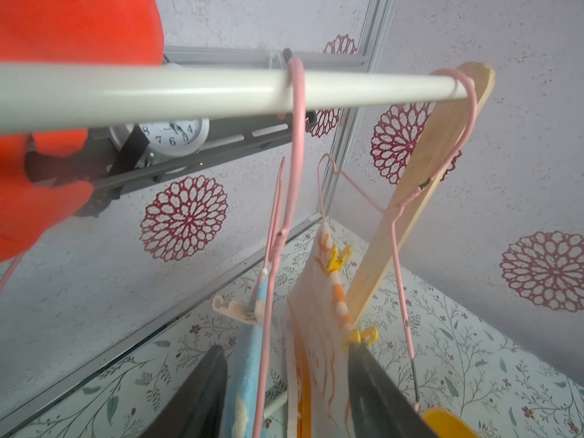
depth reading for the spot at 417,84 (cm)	12.6
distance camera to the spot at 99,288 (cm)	38.4
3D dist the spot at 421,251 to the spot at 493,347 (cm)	24.7
